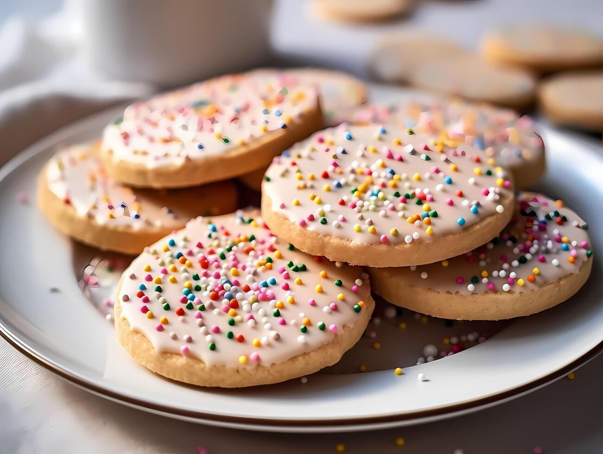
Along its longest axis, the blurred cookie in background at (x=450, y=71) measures 7.3 centimeters.
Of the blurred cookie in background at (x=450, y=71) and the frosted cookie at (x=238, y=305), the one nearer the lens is the frosted cookie.
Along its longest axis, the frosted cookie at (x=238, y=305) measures 6.8 centimeters.
